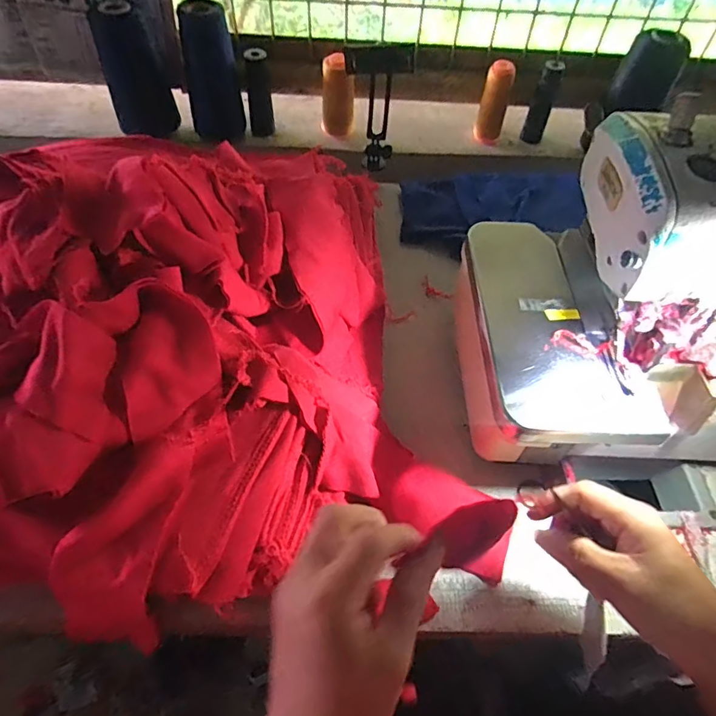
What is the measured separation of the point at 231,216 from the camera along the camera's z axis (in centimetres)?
39.2

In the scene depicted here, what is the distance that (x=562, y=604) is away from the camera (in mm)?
361

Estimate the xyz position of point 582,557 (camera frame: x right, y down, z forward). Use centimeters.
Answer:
(12.8, 11.4, 27.8)

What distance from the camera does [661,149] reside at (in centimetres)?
28.7

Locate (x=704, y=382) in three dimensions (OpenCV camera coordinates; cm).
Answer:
(24.6, 1.7, 34.6)

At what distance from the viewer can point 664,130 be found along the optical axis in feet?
0.96

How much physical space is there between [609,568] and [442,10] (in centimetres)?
75.1

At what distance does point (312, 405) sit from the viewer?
1.172 feet

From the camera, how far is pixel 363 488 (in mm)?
357

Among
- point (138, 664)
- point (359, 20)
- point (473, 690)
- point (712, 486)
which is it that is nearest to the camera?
point (712, 486)

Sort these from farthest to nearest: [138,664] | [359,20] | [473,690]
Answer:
[138,664] > [359,20] > [473,690]

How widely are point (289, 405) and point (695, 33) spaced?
2.744 feet

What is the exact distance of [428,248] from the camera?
0.58 meters

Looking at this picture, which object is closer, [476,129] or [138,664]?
[476,129]

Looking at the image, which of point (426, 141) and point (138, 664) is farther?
point (138, 664)

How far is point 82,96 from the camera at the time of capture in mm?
823

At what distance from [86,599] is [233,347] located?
0.18m

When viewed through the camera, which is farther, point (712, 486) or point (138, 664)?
point (138, 664)

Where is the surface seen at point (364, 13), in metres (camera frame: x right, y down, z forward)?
(0.009, -0.500, 0.707)

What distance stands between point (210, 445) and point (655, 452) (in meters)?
0.36

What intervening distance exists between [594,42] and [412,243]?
47.6 centimetres

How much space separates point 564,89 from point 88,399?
2.786 feet

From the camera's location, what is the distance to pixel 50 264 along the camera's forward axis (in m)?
0.33
